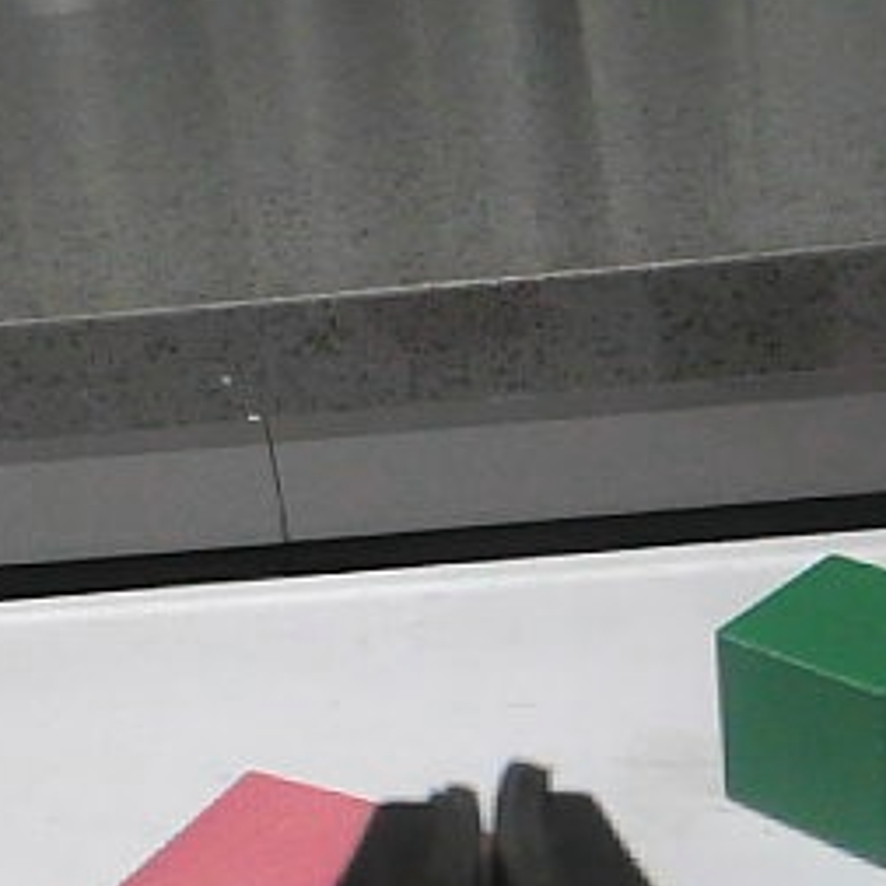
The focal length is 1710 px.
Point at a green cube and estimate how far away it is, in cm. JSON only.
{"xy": [856, 674], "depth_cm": 38.8}
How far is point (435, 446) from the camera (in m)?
0.55
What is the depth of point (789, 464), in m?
0.55
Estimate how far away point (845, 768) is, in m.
0.40
